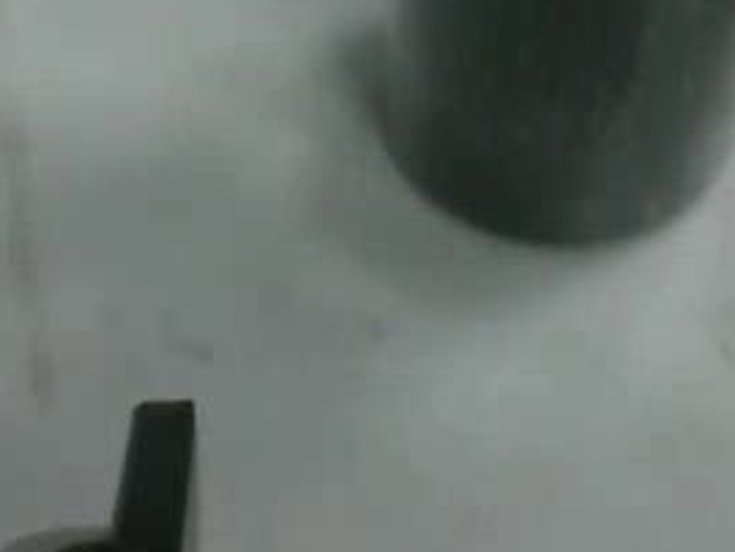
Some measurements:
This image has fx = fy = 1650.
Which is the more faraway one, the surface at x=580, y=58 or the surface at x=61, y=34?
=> surface at x=61, y=34
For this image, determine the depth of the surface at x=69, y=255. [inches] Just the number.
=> 11.4
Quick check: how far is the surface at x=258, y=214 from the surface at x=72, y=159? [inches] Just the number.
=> 1.5
